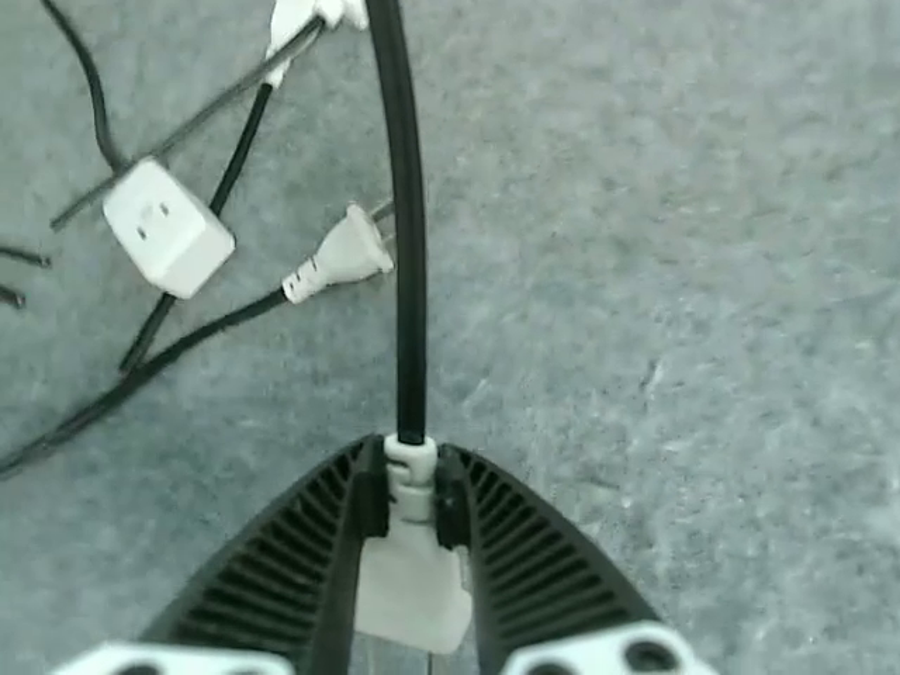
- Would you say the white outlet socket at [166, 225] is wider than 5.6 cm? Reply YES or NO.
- NO.
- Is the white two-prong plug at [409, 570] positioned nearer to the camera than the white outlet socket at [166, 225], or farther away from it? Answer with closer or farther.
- Closer.
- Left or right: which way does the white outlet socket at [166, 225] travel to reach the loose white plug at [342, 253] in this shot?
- Right.
